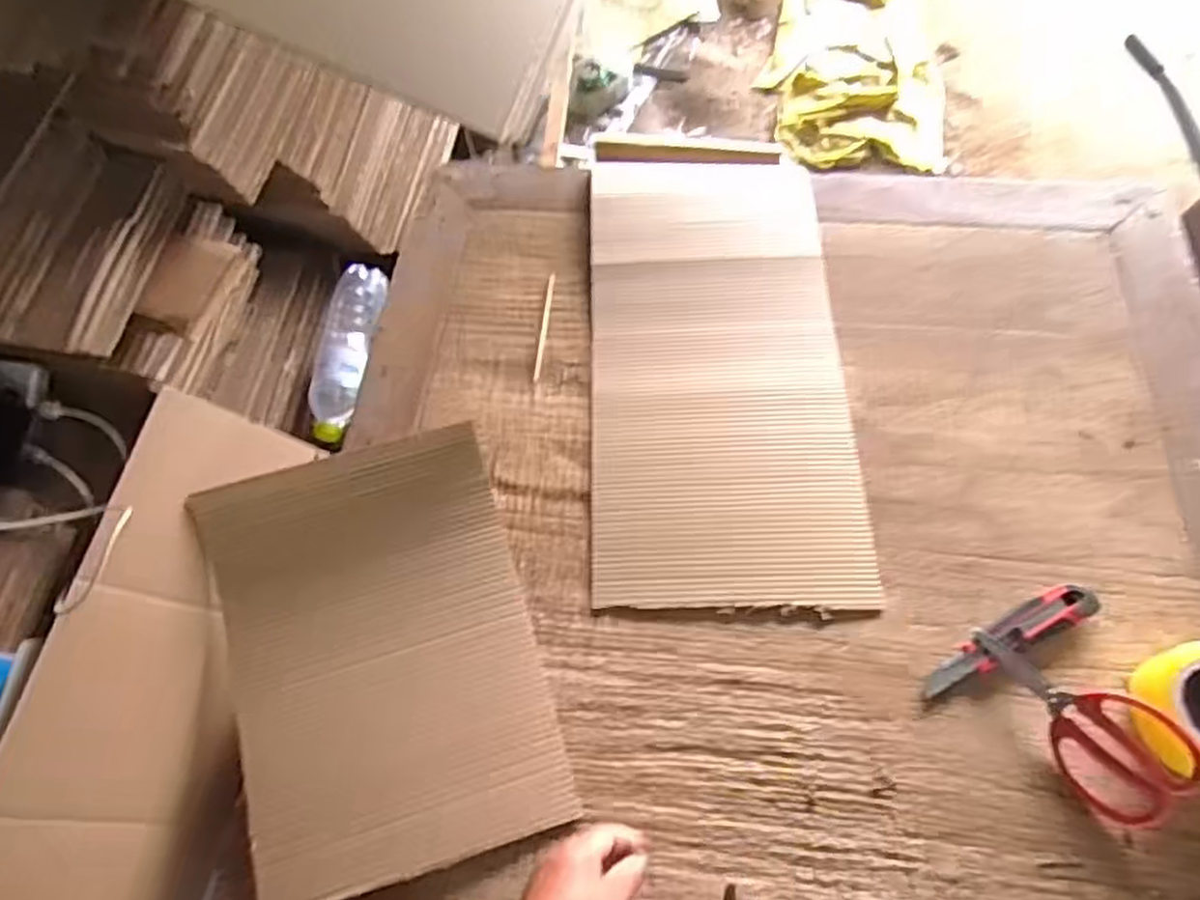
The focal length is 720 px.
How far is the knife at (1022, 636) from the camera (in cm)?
68.7
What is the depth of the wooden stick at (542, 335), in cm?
89.1
